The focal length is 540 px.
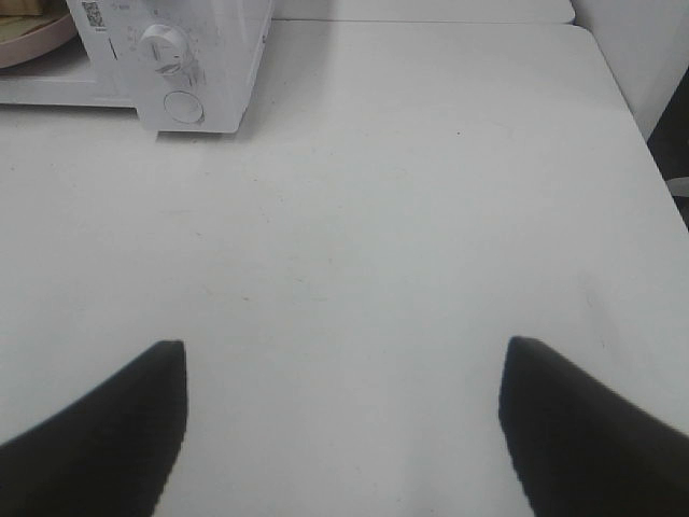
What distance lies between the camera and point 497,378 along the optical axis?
371 millimetres

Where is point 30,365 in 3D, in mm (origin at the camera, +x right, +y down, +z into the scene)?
(-221, 90, 382)

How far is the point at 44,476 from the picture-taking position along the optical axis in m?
0.068

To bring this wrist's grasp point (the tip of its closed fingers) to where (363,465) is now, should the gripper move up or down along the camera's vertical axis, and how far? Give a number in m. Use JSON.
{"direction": "down", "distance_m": 0.110}

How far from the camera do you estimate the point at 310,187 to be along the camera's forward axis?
0.496 meters

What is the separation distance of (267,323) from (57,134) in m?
0.322

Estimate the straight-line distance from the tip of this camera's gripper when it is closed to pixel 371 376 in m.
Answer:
0.261

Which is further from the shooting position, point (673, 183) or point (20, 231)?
point (673, 183)

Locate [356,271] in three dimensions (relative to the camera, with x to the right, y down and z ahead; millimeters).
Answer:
(10, 28, 432)

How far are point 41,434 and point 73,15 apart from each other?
17.80 inches

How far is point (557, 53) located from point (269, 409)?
1.748 feet

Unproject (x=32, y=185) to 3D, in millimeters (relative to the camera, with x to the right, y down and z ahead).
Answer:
(-287, -47, 500)

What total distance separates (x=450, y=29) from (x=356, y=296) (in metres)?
0.422

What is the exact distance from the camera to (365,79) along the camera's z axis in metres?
0.609

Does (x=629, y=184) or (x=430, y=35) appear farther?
(x=430, y=35)

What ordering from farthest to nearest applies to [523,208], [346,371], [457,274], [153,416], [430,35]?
[430,35] > [523,208] > [457,274] > [346,371] > [153,416]

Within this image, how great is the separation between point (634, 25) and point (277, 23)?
412 millimetres

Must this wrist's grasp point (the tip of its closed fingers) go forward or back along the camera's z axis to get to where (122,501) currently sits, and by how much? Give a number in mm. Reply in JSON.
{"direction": "back", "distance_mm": 33}

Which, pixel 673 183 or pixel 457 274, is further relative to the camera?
pixel 673 183

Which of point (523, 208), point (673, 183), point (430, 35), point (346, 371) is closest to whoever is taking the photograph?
point (346, 371)

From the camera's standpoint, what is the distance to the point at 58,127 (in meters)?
0.553

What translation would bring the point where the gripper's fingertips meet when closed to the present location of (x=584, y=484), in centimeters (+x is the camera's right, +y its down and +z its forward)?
(3.8, 0.8, -3.3)

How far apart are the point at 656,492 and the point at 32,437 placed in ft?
0.278

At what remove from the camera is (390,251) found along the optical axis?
446 mm

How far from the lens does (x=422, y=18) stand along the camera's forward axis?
2.266 feet

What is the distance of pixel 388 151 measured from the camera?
0.528 m

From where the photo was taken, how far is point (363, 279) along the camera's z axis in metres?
0.428
